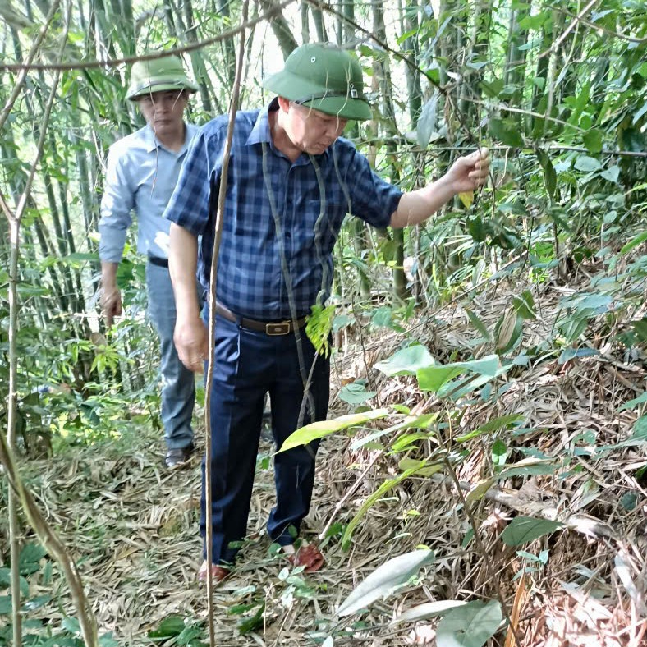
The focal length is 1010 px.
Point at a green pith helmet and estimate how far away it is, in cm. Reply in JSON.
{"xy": [323, 81], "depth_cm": 289.9}
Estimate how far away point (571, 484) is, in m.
2.931
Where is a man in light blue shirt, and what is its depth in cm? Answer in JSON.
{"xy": [151, 197], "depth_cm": 406.7}
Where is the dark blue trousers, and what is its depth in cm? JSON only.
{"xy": [242, 424], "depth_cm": 333.7}
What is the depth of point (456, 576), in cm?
299.8
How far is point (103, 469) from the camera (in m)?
4.261
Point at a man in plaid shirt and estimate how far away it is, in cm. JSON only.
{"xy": [279, 273], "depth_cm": 316.6}
